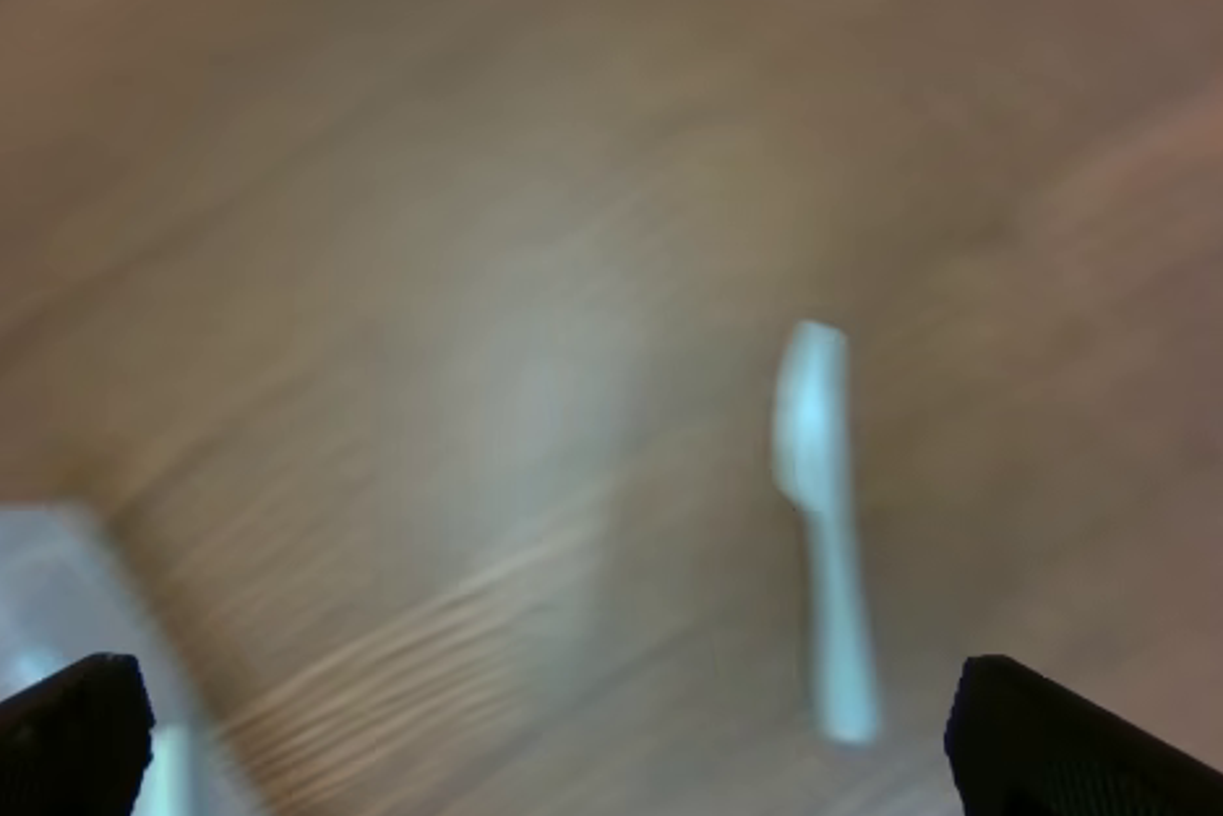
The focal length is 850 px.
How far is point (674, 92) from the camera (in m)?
0.371
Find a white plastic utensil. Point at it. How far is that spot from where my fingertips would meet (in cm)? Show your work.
Where the fingertips would meet: pixel (533, 703), depth ≈ 9.5 cm
White plastic utensil: pixel (812, 392), depth ≈ 35.9 cm
Ahead = object depth - fingertip depth = 35.9 - 9.5 = 26.4 cm
Right of the fingertips ≈ 11.8 cm
Down from the fingertips ≈ -3.5 cm
Total distance = sqrt(ahead^2 + right^2 + down^2) = sqrt(26.4^2 + 11.8^2 + (-3.5)^2) = 29.1 cm
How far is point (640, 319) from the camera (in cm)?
37.1
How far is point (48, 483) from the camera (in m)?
0.409
